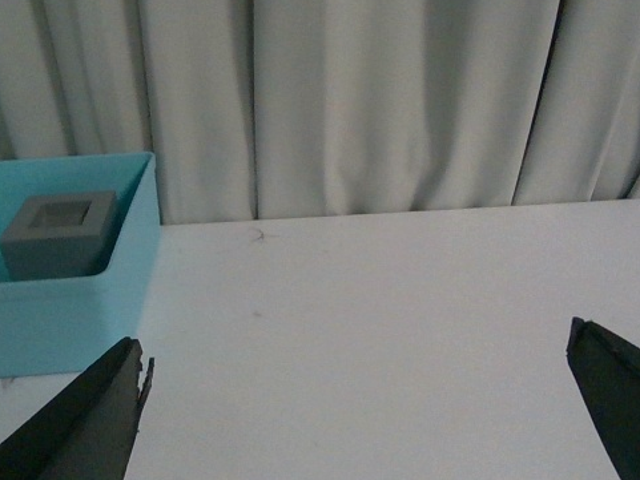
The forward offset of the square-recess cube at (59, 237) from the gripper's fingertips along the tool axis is 0.329m.
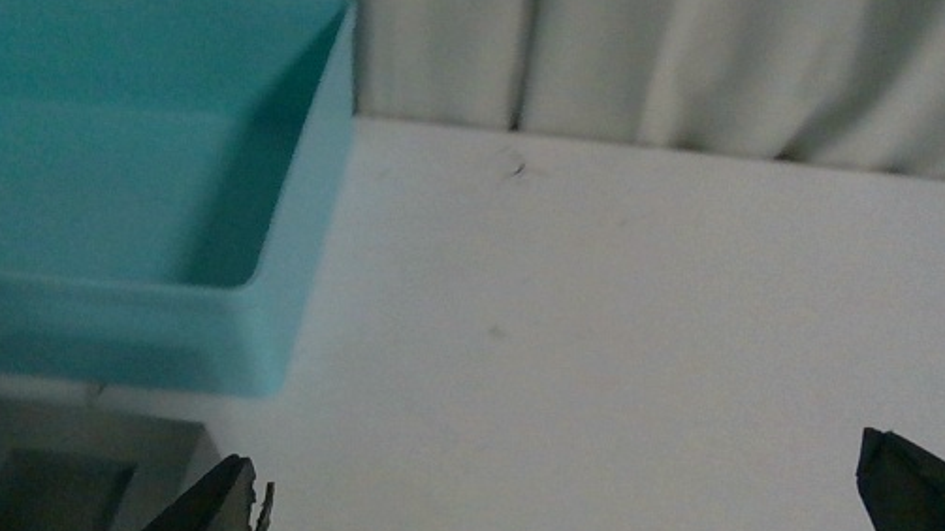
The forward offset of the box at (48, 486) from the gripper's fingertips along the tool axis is 0.136m.
